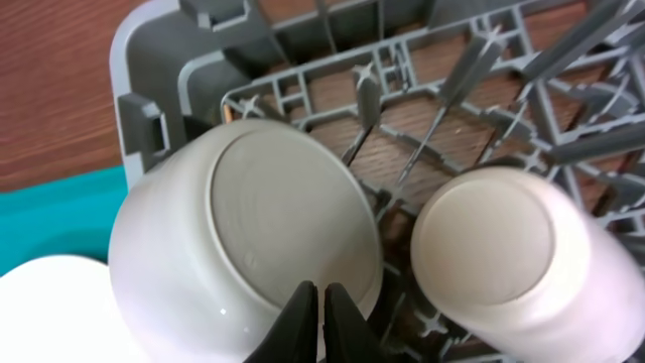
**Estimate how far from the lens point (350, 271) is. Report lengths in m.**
Around 0.133 m

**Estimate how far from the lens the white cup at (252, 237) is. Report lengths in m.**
Around 0.111 m

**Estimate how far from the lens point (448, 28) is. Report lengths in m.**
Around 0.209 m

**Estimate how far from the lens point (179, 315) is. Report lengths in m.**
Around 0.103 m

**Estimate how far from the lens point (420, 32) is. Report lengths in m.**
Around 0.210 m

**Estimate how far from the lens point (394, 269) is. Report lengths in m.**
Around 0.207 m

